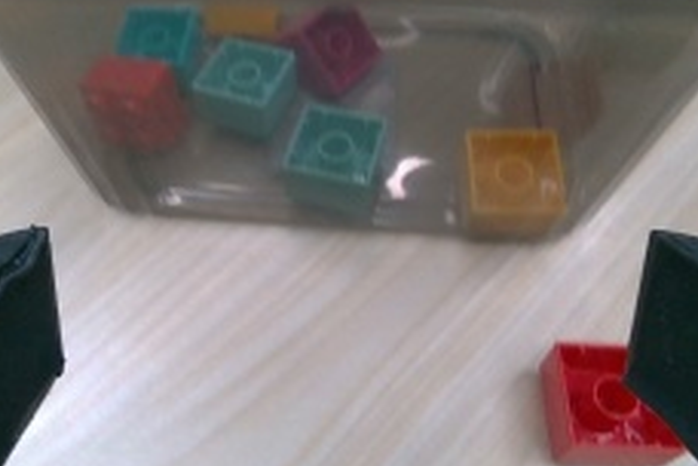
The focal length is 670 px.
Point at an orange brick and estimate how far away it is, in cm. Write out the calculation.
Location: (512, 194)
Edges: (466, 182), (564, 182)
Size in pixels = 564 - 466 = 98 px
Physical size ≈ 3.1 cm
Depth = focal length * physical size / size in pixels = 670 * 3.1 / 98 = 21.2 cm
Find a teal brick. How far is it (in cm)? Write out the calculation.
Location: (246, 84)
Edges: (204, 68), (289, 102)
Size in pixels = sqrt((289 - 204)^2 + (102 - 68)^2) = 92 px
Physical size ≈ 2.6 cm
Depth = focal length * physical size / size in pixels = 670 * 2.6 / 92 = 18.9 cm
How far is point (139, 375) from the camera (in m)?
0.228
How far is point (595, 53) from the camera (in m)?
0.162
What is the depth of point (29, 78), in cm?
19.4
